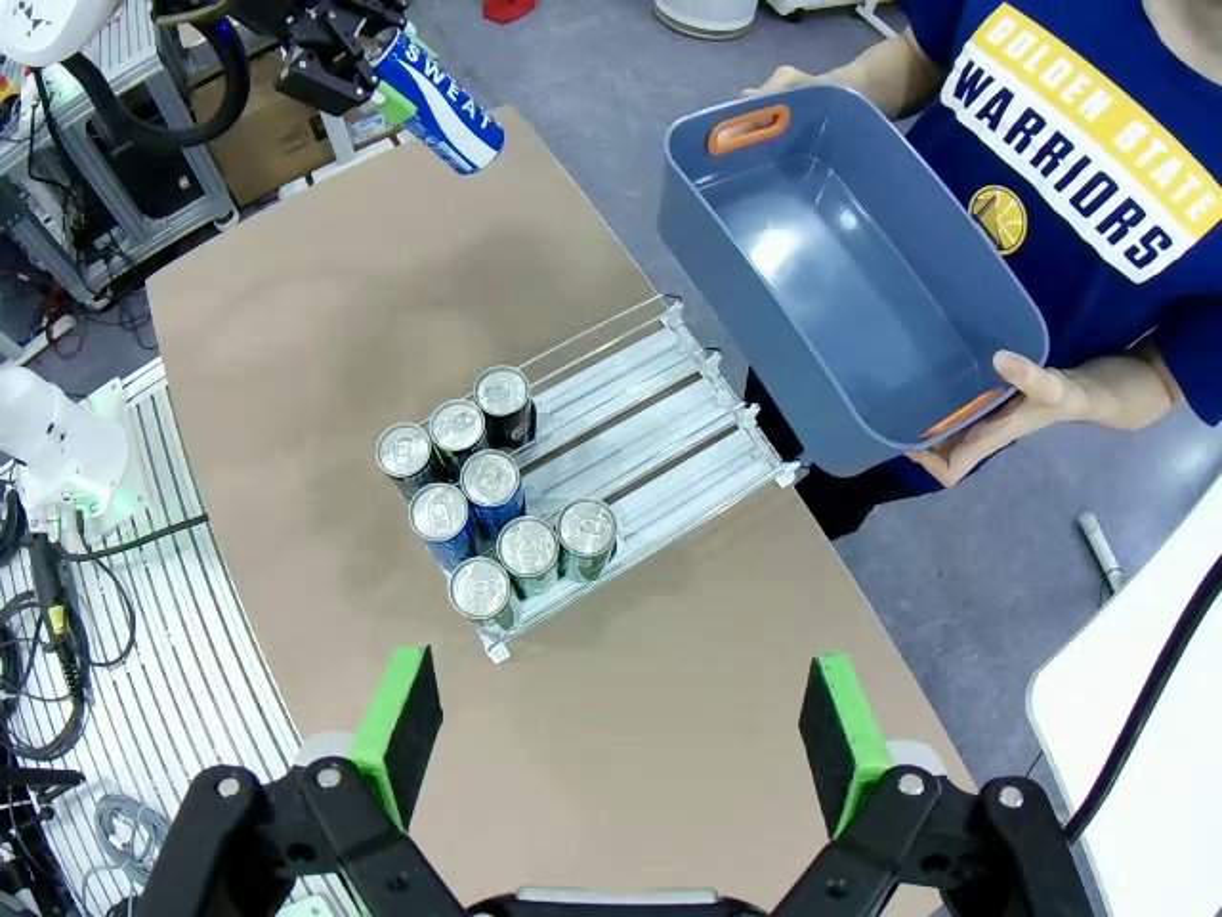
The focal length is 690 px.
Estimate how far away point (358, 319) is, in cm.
78.6
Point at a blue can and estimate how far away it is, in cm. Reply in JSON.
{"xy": [422, 94], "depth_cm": 42.3}
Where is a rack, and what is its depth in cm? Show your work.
Location: (646, 430)
Edges: (521, 365), (642, 560)
Apparent size = √((642 − 521)² + (560 − 365)²) = 229 px
Physical size ≈ 26.1 cm
Depth = focal length × physical size ÷ apparent size = 690 × 26.1 ÷ 229 = 78.6 cm
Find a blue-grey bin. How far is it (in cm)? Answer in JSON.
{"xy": [871, 304], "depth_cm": 55.2}
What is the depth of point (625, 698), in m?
0.669
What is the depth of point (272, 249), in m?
0.814
